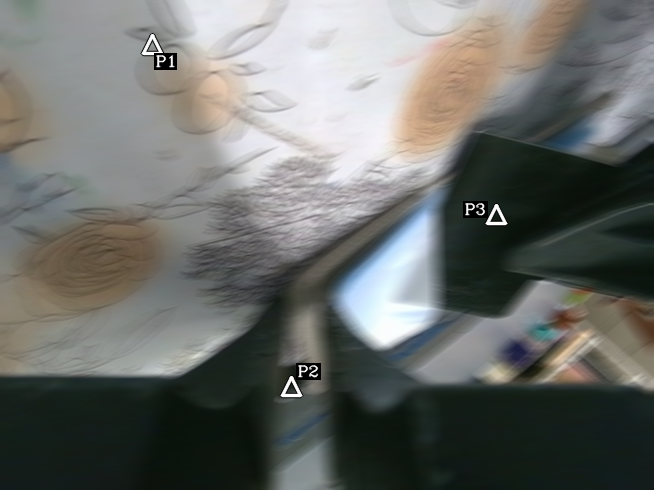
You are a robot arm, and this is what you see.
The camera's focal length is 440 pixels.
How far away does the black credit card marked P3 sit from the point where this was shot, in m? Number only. 0.169
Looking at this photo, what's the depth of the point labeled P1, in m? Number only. 0.068
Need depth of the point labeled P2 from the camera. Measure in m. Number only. 0.218
